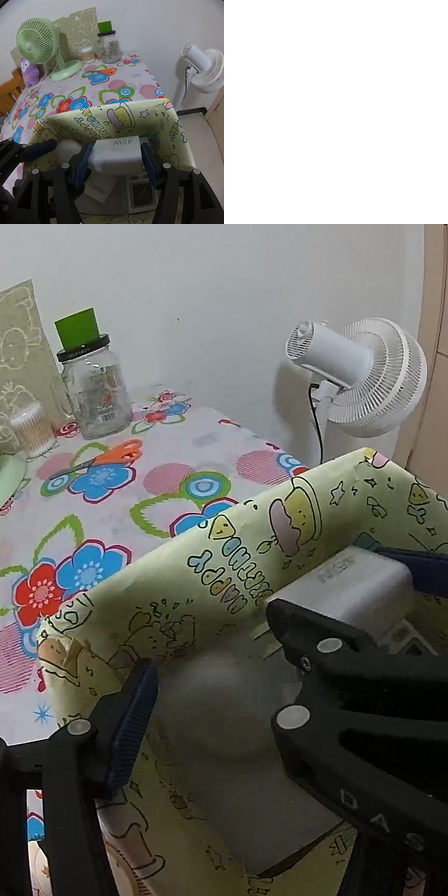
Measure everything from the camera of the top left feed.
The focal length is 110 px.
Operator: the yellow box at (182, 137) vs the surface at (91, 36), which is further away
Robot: Looks like the surface at (91, 36).
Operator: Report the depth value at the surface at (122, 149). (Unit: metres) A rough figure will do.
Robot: I'd say 0.11 m.
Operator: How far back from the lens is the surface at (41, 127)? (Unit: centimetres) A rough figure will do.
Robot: That's 14 cm.
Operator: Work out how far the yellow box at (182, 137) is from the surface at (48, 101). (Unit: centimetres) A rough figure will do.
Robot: Around 39 cm.
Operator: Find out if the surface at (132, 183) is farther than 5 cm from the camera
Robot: Yes.
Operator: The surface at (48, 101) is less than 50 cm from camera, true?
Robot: Yes.
